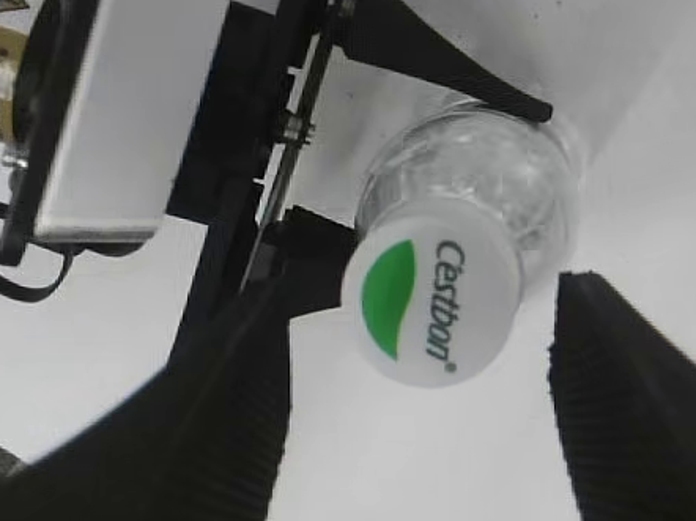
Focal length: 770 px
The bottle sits 1 inch from the gripper's fingertips.
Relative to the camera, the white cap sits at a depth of 5 inches.
